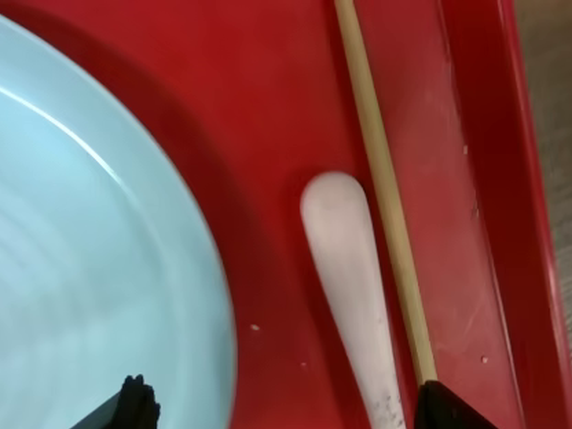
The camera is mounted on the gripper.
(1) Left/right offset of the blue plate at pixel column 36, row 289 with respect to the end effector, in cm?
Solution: Left: 7.0 cm.
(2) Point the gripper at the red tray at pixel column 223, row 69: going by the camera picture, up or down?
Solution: Up.
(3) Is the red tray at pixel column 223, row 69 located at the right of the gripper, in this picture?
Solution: No.
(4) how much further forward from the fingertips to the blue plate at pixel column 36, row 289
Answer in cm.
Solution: 3.7 cm.
